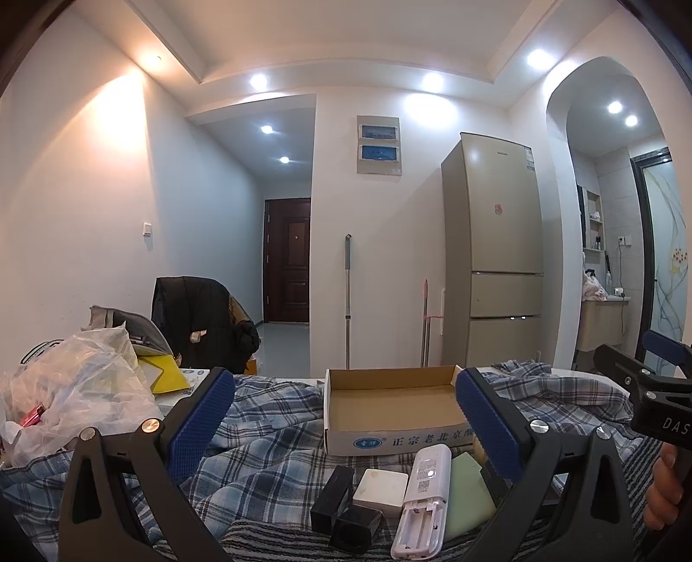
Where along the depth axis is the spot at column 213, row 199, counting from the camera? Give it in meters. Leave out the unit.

2.618

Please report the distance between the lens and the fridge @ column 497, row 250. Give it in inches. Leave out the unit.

50.5

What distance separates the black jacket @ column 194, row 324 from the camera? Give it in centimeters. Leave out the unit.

132.0

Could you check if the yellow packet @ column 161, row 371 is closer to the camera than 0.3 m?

No

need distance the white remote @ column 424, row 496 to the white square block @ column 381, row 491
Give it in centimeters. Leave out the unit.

4.3

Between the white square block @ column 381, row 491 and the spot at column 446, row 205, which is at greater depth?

spot at column 446, row 205

